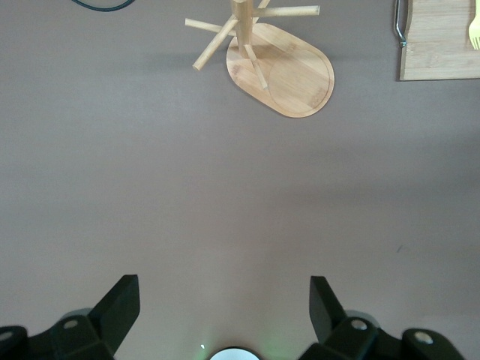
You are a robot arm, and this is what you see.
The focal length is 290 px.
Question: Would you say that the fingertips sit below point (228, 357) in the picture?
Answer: No

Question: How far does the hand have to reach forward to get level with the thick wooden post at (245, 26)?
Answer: Approx. 22.0 centimeters

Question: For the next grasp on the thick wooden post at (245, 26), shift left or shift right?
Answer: Right

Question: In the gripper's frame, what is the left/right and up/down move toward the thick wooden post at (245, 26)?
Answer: Right: 1.4 centimeters, then up: 24.0 centimeters

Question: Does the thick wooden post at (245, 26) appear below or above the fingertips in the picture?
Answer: Above

